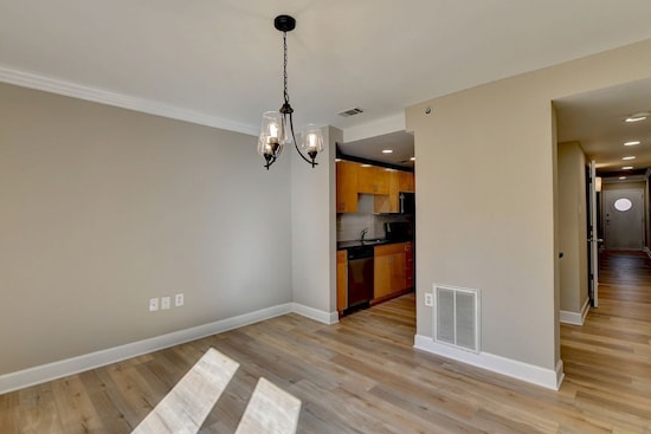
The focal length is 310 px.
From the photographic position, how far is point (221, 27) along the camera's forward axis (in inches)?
77.4

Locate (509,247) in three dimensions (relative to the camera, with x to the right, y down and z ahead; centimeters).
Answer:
(160, 27, 280)

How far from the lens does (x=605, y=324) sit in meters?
4.02

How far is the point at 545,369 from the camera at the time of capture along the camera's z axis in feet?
8.55

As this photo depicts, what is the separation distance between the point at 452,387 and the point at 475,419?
408 millimetres

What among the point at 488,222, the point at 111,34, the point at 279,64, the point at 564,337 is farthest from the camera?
the point at 564,337

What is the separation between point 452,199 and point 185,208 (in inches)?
113

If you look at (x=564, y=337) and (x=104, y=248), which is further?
(x=564, y=337)

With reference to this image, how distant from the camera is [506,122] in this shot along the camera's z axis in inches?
111

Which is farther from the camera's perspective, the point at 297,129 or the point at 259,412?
the point at 297,129

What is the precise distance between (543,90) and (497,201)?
96 cm

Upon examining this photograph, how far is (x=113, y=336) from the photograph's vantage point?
2.87 m

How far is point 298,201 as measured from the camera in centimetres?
442

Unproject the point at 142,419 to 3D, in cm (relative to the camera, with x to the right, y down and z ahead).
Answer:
(-127, 140, 204)

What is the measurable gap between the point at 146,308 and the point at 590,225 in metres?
6.22

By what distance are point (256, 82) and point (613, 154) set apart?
216 inches

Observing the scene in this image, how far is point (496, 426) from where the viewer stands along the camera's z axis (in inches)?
82.0

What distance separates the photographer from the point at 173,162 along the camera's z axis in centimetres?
332

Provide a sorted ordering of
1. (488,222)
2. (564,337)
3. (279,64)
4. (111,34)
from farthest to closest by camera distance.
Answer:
1. (564,337)
2. (488,222)
3. (279,64)
4. (111,34)

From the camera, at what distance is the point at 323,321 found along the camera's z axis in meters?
4.07

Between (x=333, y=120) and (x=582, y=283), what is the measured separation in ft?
13.1

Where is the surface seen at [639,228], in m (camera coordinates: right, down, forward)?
(10.04, 0.39, 10.57)

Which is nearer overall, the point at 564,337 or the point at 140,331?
the point at 140,331
